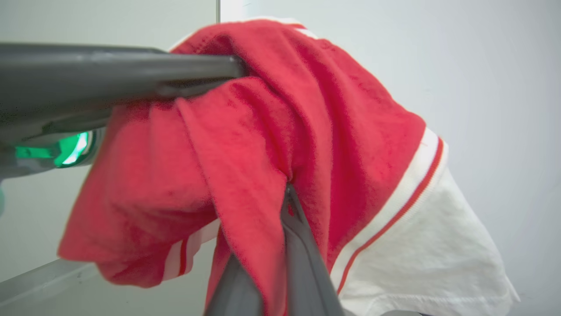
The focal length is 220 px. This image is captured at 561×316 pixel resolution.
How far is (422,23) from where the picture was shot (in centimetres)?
45.4

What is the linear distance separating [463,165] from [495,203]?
0.347 ft

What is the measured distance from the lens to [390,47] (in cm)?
51.4

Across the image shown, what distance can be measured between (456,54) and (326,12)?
0.356 meters

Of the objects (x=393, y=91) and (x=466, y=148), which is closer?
(x=466, y=148)

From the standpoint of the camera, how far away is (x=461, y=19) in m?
0.408

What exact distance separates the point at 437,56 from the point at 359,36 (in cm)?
20.1

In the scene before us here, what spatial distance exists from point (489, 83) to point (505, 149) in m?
0.140

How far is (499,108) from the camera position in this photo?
0.405 meters

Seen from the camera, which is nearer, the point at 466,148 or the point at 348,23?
the point at 466,148

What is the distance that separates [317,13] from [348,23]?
111mm

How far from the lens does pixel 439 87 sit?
1.535 ft

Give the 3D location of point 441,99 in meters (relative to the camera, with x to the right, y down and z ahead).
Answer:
(0.370, -0.171, 0.471)

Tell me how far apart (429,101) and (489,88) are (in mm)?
110

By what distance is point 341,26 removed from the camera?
1.900ft

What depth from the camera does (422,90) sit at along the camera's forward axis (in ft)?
1.617

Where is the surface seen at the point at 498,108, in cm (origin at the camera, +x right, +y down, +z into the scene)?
(44.5, -13.3, 40.6)

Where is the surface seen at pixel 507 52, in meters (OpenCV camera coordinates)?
(0.436, -0.234, 0.373)

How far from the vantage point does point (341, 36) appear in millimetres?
587

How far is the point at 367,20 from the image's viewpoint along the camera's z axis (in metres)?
0.529
